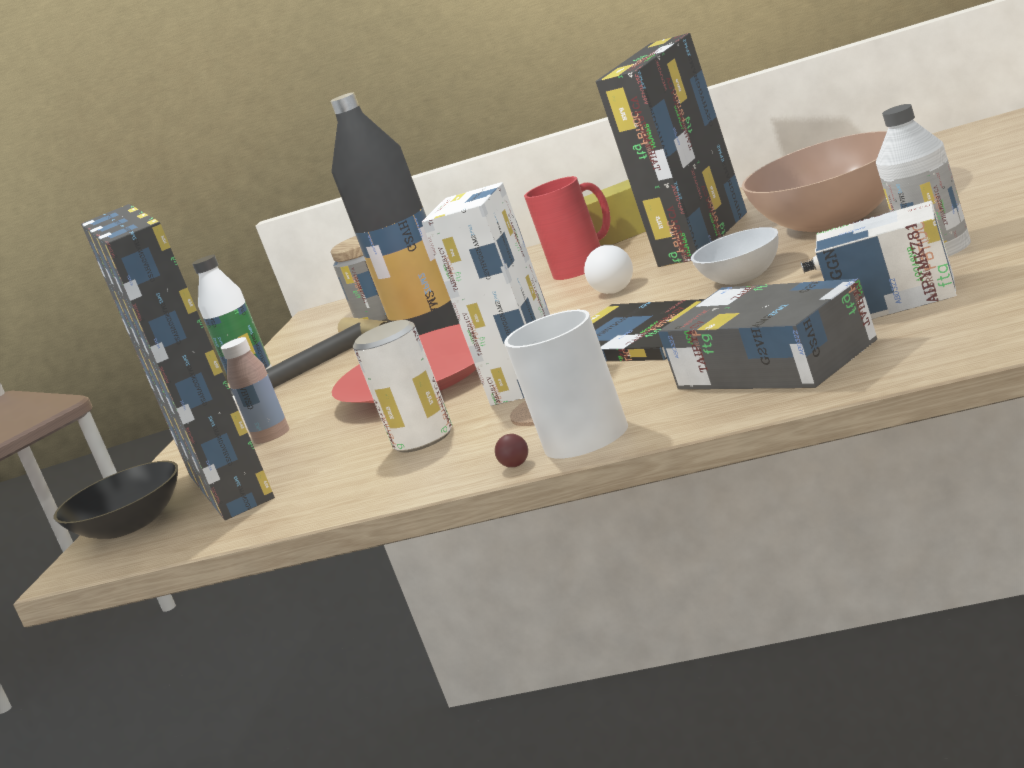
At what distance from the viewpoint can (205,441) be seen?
1857 millimetres

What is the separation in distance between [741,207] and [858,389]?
716 mm

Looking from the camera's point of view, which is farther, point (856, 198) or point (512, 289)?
point (856, 198)

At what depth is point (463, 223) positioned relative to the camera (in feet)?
6.097

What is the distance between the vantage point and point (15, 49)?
4.673 metres

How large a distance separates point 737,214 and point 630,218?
0.162 meters

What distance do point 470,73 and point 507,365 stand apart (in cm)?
281.1

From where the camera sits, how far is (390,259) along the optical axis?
2.204 meters

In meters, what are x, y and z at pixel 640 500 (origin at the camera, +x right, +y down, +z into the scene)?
(0.184, 0.167, 2.646)

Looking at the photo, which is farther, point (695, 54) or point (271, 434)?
point (695, 54)

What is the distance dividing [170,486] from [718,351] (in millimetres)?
612

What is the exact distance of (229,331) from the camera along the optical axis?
7.598 ft

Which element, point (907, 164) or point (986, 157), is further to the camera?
point (986, 157)

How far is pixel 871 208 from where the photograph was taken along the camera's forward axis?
2.089 meters

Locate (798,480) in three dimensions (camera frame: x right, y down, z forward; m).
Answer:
(0.399, 0.134, 2.579)

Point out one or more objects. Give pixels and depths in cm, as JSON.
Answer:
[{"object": "box", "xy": [769, 336], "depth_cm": 166.2}, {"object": "bowl", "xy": [117, 497], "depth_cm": 202.4}]

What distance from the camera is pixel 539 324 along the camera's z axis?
1.743 metres

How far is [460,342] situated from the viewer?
216.1 centimetres
